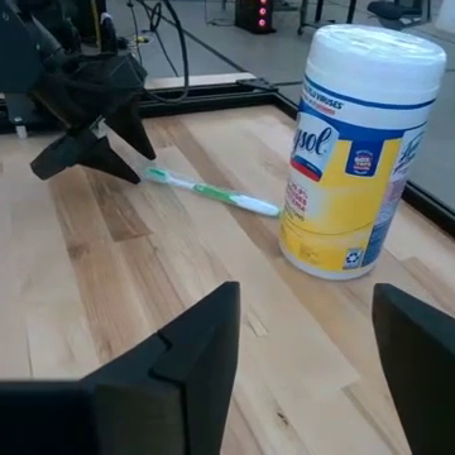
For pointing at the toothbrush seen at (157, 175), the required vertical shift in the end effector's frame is down.
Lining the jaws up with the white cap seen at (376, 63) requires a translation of 6cm to the right and 6cm up.
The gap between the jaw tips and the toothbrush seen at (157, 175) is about 43cm.
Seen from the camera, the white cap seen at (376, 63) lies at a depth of 28cm.
